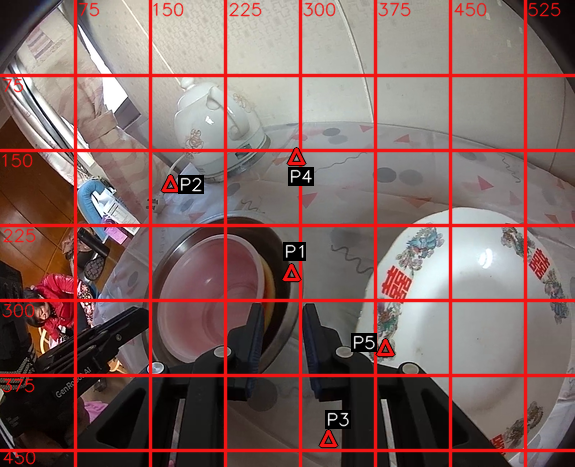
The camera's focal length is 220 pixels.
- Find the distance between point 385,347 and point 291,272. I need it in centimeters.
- Somewhere around 8.2 cm.
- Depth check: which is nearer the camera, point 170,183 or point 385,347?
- The nearer one is point 385,347.
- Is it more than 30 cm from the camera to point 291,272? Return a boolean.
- false
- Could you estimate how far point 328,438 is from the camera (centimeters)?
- 12.3 cm or so.
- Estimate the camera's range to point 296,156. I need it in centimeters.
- Roughly 32.7 cm from the viewpoint.
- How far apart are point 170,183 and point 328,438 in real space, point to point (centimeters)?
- That's roughly 58.4 cm.
